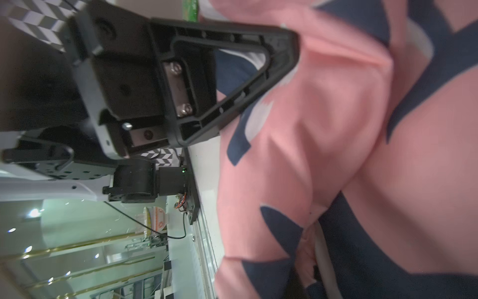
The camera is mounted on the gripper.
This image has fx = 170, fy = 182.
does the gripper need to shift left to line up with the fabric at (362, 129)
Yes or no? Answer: no
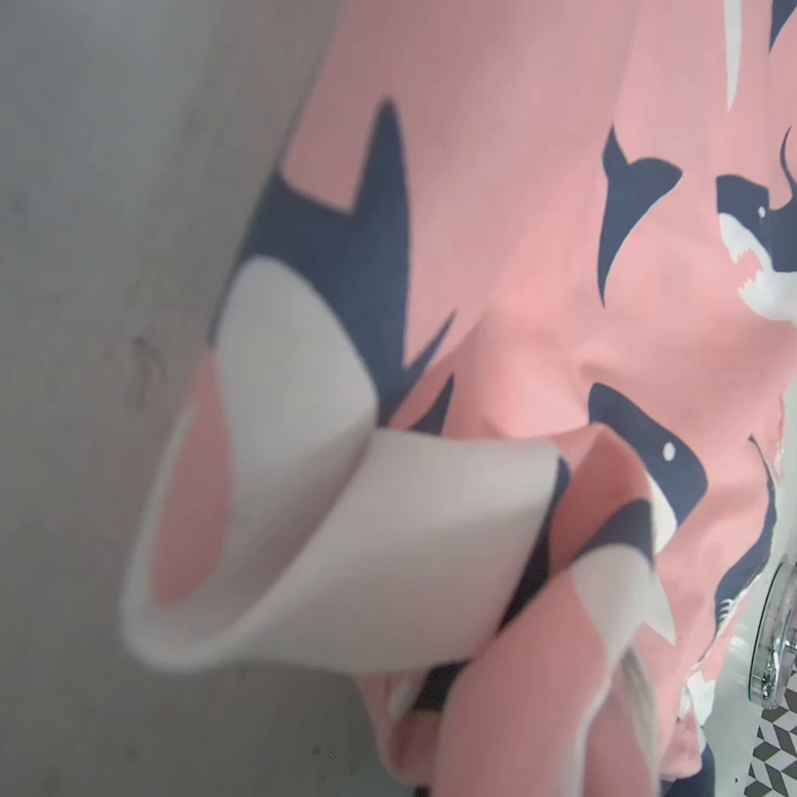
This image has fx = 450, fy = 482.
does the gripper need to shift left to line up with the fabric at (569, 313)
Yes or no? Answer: no
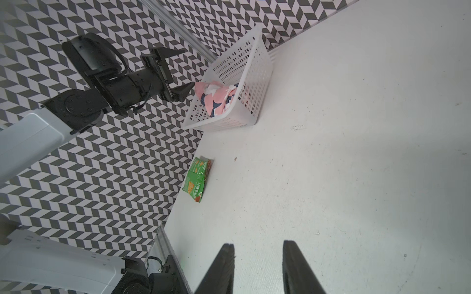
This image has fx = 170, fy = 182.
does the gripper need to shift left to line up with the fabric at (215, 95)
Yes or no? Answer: yes
